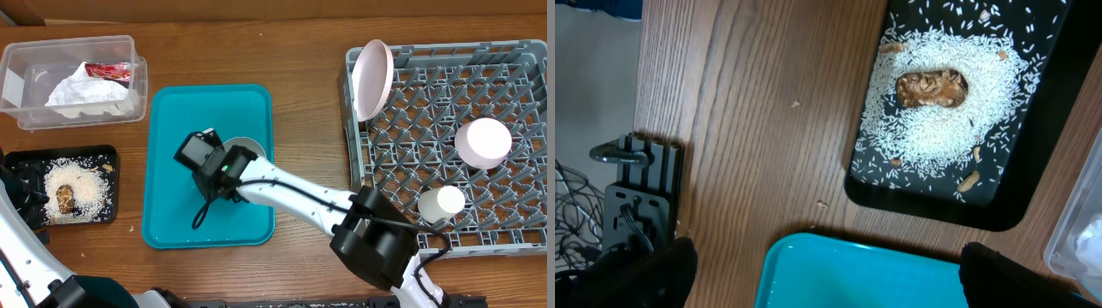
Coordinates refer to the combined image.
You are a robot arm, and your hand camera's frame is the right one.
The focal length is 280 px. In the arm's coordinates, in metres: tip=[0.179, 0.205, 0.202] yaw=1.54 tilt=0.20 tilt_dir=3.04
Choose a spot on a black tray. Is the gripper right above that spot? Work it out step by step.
Black tray: pixel (1033, 163)
Where the gripper would land: (826, 135)
Offset right in the picture: about 0.216 m
Offset up in the picture: about -0.022 m
Picture right, in the arm's axes = (cos(yaw), sin(yaw)) = (cos(1.54), sin(1.54)) = (0.031, 1.000)
Picture up, in the arm's axes = (-sin(yaw), cos(yaw)) = (-1.000, 0.031)
Move = offset right * picture right + offset up * picture up = 0.216 * (0.031, 1.000) + (-0.022) * (-1.000, 0.031) = (0.029, 0.215) m
Target = tip + move = (0.179, 0.205) + (0.029, 0.215) = (0.208, 0.420) m
Length of the move = sqrt(0.029^2 + 0.215^2) = 0.217 m
Lined up (within 0.02 m)? 0.217 >= 0.02, so no
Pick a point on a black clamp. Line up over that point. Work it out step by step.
Black clamp: pixel (636, 197)
Where the gripper would land: (826, 135)
Offset right in the picture: about -0.201 m
Offset up in the picture: about -0.062 m
Picture right, in the arm's axes = (cos(yaw), sin(yaw)) = (cos(1.54), sin(1.54)) = (0.031, 1.000)
Picture up, in the arm's axes = (-sin(yaw), cos(yaw)) = (-1.000, 0.031)
Move = offset right * picture right + offset up * picture up = -0.201 * (0.031, 1.000) + (-0.062) * (-1.000, 0.031) = (0.056, -0.203) m
Target = tip + move = (0.179, 0.205) + (0.056, -0.203) = (0.235, 0.002) m
Length of the move = sqrt(0.056^2 + (-0.203)^2) = 0.211 m
Already lined up (within 0.02 m)? 0.211 >= 0.02, so no
